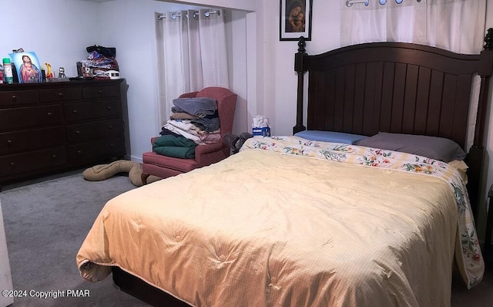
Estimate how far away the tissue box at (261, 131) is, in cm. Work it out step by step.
Endpoints: (251, 131), (270, 131)
Real span ≈ 17.5 cm
Span in the image = 270 - 251 = 19 px
Focal length ≈ 410 px
Distance from the camera = focal length × real span / span in the image = 410 × 17.5 / 19 = 377.6 cm
